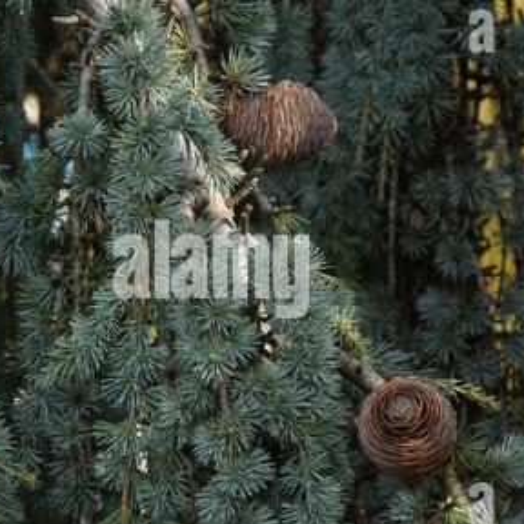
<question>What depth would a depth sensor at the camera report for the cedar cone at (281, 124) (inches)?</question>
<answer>46 in.</answer>
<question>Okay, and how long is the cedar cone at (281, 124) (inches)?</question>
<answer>2 in.</answer>
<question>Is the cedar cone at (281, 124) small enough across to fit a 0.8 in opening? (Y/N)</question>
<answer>N.</answer>
